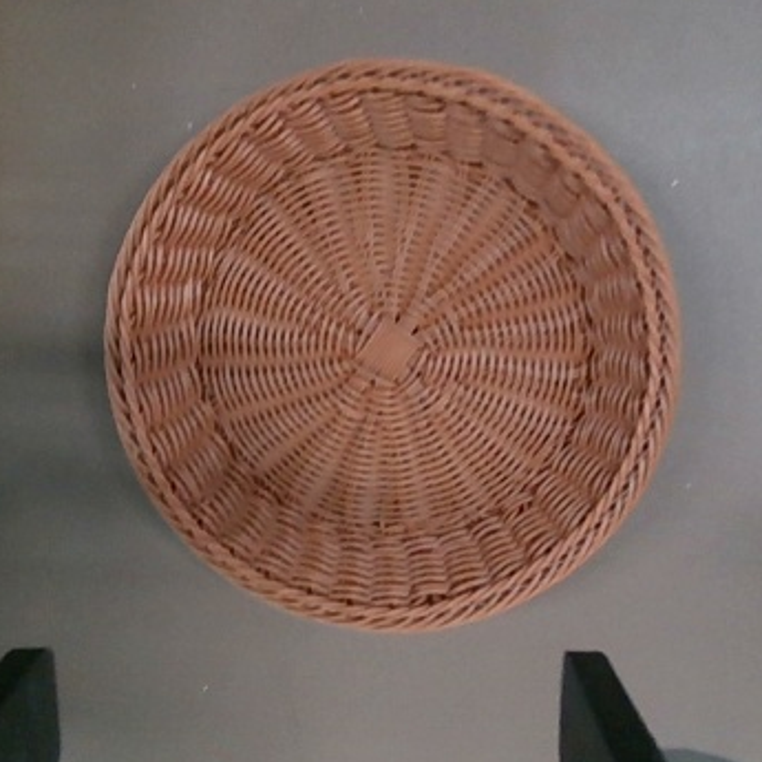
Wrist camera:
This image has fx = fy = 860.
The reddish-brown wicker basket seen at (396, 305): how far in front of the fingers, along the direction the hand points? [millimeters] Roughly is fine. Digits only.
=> 316
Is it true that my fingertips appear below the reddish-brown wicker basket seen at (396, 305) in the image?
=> yes
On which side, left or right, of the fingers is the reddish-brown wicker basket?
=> right
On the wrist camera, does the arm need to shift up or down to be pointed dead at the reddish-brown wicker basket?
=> up
